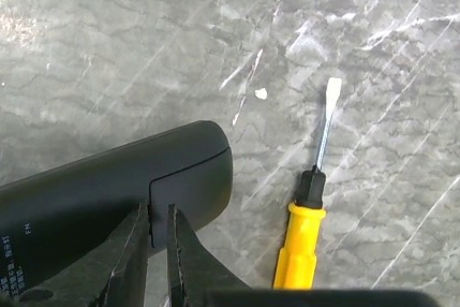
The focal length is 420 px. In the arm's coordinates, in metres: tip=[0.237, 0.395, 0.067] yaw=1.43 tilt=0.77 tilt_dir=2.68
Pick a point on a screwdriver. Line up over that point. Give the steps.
Screwdriver: at (300, 233)
Spot straight below the gripper: (152, 214)
Error right in the image ≈ 0.089 m
Error up in the image ≈ -0.027 m
Image right, in the arm's axes = (cos(yaw), sin(yaw)) = (cos(1.43), sin(1.43)) = (0.140, 0.990)
Image up, in the arm's axes = (-sin(yaw), cos(yaw)) = (-0.990, 0.140)
Move = error right · image right + error up · image up = 0.089 · (0.140, 0.990) + (-0.027) · (-0.990, 0.140) = (0.039, 0.084) m
Goal = tip + move = (0.237, 0.395) + (0.039, 0.084) = (0.276, 0.479) m
Distance to move = √(0.039² + 0.084²) = 0.093 m
Lined up before the move (within 0.02 m)? 0.093 ≥ 0.02, so no
